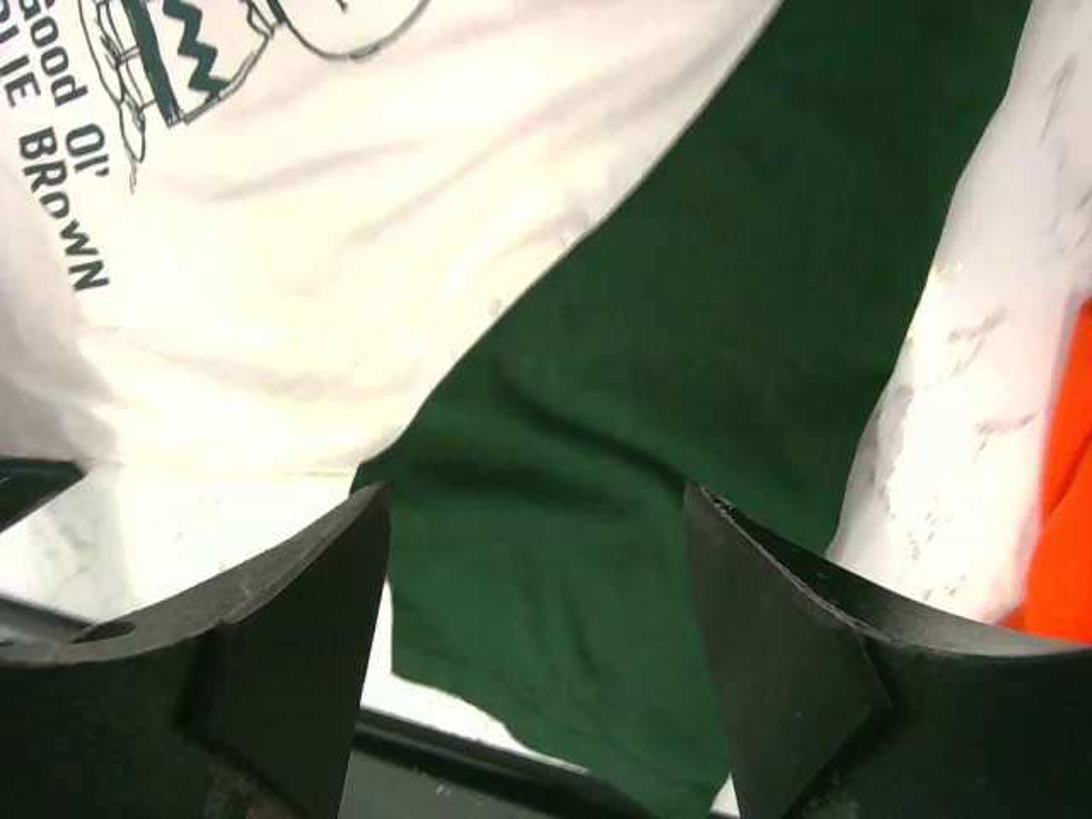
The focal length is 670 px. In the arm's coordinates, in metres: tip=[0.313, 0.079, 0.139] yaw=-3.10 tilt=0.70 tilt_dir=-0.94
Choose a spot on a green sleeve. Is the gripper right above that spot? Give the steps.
Green sleeve: pixel (717, 444)
Spot straight below the gripper: (671, 380)
Error right in the picture ≈ 0.019 m
Error up in the picture ≈ -0.023 m
Picture right, in the arm's axes = (cos(yaw), sin(yaw)) = (cos(-3.10), sin(-3.10)) = (-0.999, -0.042)
Picture up, in the arm's axes = (-sin(yaw), cos(yaw)) = (0.042, -0.999)
Move = error right · picture right + error up · picture up = 0.019 · (-0.999, -0.042) + (-0.023) · (0.042, -0.999) = (-0.020, 0.022) m
Target = tip + move = (0.313, 0.079) + (-0.020, 0.022) = (0.293, 0.101) m
Distance to move = √((-0.020)² + 0.022²) = 0.030 m
Lined up (within 0.02 m)? 0.030 ≥ 0.02, so no
